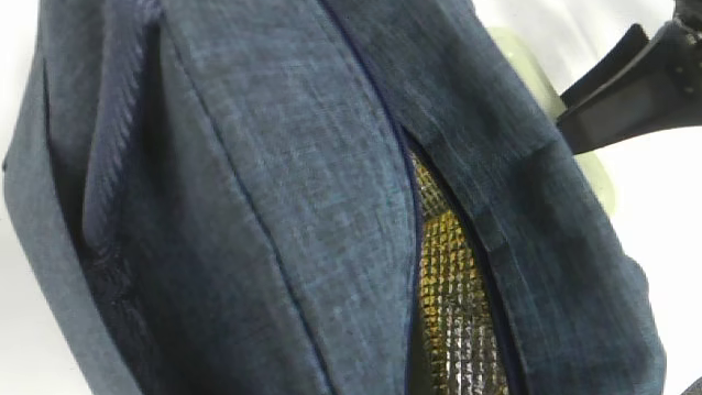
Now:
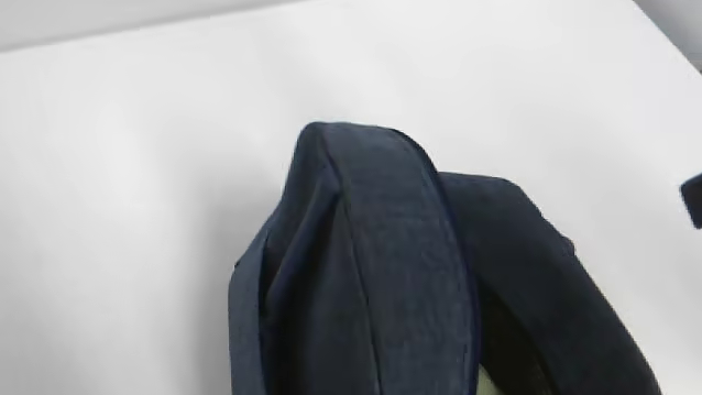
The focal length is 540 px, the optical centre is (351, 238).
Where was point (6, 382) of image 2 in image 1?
out of view
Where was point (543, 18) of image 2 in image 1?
out of view
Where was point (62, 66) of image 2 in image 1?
out of view
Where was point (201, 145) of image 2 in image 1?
out of view
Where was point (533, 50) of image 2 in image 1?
out of view
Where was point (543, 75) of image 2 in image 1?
out of view
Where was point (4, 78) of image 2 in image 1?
out of view
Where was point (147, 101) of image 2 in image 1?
out of view
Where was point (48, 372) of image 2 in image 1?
out of view
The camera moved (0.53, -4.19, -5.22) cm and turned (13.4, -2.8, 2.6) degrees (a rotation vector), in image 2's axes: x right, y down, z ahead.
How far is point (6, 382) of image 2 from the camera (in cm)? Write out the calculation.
In image 1: out of view, so can't triangulate
Depth by eye ≈ 34.7 cm
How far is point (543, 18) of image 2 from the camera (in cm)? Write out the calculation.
In image 1: out of view, so can't triangulate
Depth by eye ≈ 63.2 cm
